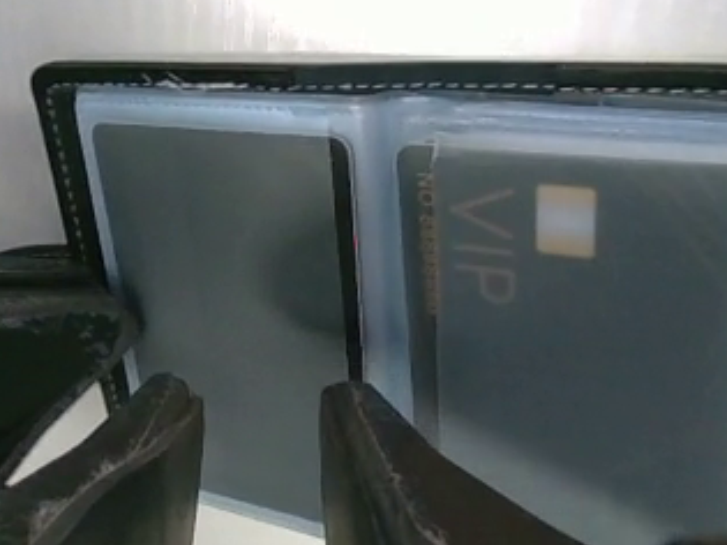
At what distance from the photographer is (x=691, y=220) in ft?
0.45

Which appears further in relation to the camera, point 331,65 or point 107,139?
point 107,139

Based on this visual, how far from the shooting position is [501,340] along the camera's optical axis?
0.514 feet

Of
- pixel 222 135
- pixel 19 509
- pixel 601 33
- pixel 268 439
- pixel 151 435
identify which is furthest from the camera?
pixel 268 439

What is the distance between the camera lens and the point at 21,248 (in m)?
0.20

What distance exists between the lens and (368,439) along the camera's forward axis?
11.0 cm

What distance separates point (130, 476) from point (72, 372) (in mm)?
88

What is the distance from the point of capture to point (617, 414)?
6.09 inches

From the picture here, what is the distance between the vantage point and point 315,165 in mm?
159

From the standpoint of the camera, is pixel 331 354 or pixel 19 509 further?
pixel 331 354

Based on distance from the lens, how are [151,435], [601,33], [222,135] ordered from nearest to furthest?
[151,435], [601,33], [222,135]

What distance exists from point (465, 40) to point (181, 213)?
6.4cm

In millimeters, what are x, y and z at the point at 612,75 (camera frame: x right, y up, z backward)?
(36, 29, -138)

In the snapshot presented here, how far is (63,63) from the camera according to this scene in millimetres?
176

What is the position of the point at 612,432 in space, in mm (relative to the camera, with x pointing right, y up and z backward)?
(42, -27, -156)

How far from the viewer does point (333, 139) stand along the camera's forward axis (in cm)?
15.6

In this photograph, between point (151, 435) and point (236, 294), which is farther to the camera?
point (236, 294)

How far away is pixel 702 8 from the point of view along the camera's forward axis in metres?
0.13

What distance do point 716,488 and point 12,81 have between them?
15.4cm

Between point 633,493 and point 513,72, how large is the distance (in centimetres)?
7.4

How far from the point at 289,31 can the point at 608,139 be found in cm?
5.6

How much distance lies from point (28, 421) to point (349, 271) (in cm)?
7.0

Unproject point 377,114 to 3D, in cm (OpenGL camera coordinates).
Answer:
(0.2, 2.6, -15.2)
